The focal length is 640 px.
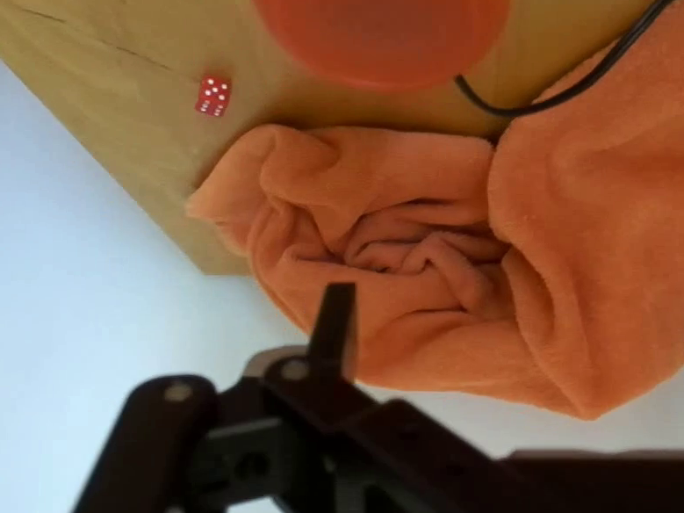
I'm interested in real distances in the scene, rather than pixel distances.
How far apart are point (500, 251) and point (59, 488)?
47.6cm

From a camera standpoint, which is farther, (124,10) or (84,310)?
(84,310)

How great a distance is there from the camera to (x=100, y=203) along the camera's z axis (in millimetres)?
741

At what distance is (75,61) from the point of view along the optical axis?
36.4 cm

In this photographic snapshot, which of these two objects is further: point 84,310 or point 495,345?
point 84,310

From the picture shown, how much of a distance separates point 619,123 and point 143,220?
1.801 feet

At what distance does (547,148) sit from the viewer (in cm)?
33.3

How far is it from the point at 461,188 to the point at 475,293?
0.235ft

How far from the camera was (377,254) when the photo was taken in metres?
0.419

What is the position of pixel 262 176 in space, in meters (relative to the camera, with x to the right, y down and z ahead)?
(-0.047, -0.049, 0.398)

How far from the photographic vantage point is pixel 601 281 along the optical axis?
327mm

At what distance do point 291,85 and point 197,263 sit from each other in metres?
0.304

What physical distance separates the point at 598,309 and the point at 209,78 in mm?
244

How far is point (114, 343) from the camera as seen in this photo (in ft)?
2.235

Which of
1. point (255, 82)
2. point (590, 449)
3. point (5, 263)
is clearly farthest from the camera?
point (5, 263)

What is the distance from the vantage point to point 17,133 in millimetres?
791

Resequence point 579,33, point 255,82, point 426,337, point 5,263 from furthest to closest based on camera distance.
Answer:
point 5,263
point 426,337
point 255,82
point 579,33

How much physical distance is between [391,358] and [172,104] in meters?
0.205

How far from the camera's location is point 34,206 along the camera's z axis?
75.2cm

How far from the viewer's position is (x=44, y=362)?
2.242 ft

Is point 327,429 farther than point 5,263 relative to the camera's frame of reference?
No

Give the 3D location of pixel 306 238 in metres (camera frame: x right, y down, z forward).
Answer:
(-0.023, -0.012, 0.433)

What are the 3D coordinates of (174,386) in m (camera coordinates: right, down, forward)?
(-0.027, 0.021, 0.110)
